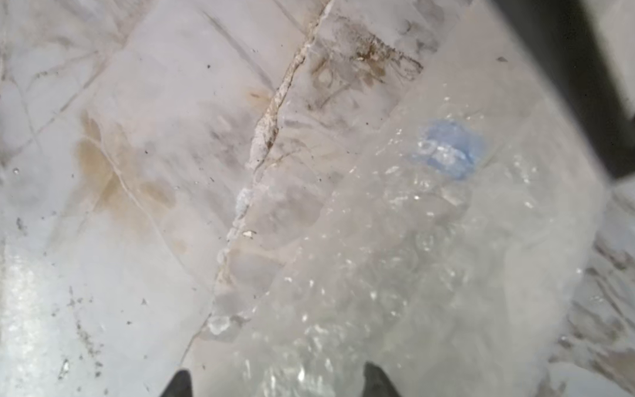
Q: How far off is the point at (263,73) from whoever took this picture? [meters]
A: about 0.197 m
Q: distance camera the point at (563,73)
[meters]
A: about 0.084 m
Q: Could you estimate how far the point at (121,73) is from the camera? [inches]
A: about 7.0 in
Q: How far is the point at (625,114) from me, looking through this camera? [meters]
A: about 0.095 m
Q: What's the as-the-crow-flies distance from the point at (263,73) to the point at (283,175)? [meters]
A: about 0.053 m
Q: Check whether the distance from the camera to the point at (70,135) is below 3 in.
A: no
